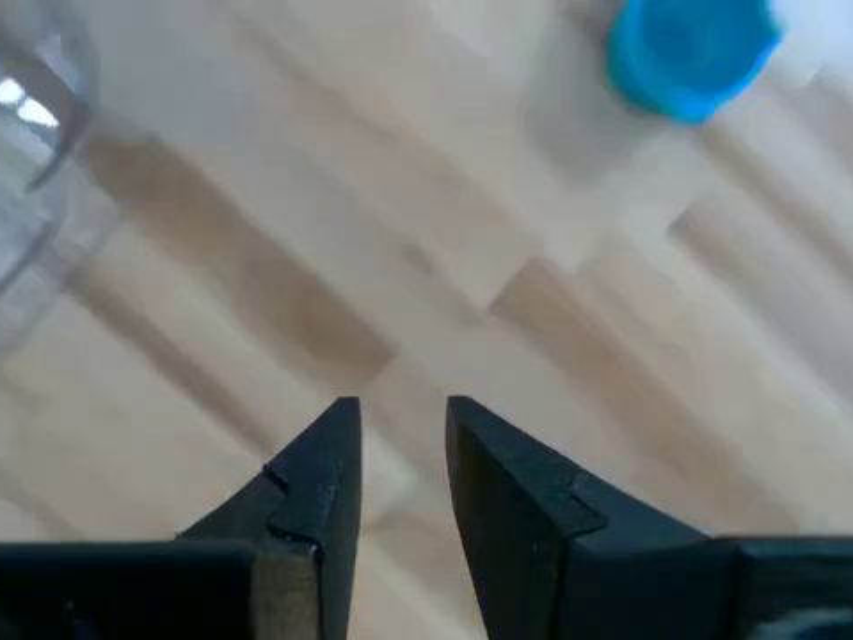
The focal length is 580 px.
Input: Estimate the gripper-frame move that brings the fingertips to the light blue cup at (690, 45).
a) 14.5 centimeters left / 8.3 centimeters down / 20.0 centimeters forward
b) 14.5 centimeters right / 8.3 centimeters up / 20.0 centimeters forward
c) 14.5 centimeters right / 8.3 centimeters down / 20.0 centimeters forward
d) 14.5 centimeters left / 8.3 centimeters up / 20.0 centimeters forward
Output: b) 14.5 centimeters right / 8.3 centimeters up / 20.0 centimeters forward
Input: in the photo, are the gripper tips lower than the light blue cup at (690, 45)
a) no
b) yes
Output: b) yes
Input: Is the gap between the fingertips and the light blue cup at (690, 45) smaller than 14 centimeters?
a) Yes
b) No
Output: b) No
